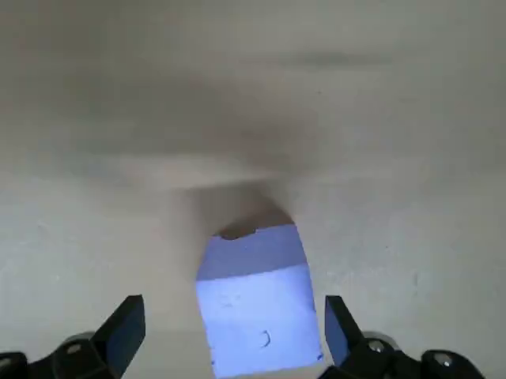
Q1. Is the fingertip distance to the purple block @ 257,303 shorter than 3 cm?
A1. Yes.

